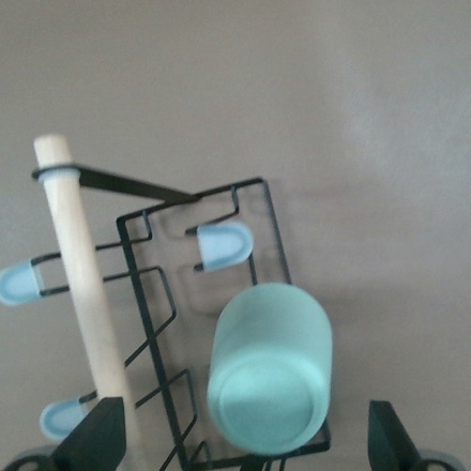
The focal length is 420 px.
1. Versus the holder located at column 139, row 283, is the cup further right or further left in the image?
Right.
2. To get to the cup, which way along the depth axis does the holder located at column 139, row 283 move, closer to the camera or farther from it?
Closer.
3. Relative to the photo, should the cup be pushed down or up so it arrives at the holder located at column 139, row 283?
Up.
